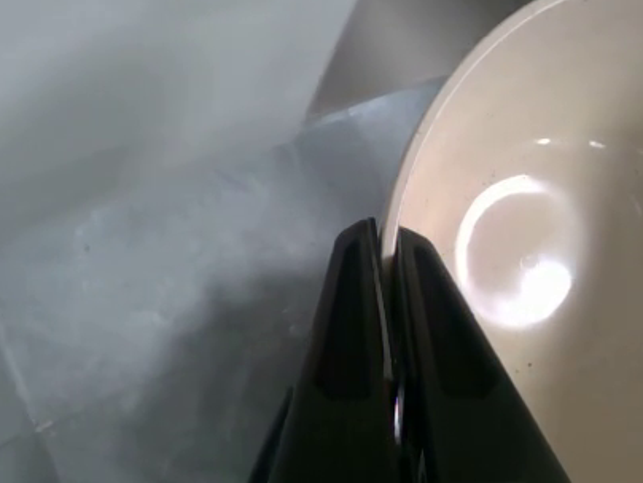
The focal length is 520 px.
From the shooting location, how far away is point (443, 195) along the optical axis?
6.22 inches

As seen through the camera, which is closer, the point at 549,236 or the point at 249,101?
the point at 549,236

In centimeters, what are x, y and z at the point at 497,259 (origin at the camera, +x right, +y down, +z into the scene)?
(5.9, 0.6, 17.4)

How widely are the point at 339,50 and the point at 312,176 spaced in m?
0.184

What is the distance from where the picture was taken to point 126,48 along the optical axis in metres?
0.308

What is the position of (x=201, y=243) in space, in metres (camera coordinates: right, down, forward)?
(-0.170, 0.003, 0.748)

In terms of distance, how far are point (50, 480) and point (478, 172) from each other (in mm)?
715

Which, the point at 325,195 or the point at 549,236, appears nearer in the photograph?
the point at 549,236

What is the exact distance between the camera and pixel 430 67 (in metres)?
0.724

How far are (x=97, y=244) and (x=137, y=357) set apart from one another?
162 mm

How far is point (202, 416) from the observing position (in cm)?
72.4

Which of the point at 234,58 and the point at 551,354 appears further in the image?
the point at 234,58

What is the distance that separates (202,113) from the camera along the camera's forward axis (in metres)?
0.460

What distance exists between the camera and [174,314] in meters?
0.730

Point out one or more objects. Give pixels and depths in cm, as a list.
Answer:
- bowl (634,246): 17.2 cm

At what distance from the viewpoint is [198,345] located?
732 millimetres

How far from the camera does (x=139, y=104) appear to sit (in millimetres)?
388

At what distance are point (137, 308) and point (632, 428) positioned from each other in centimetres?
66.3
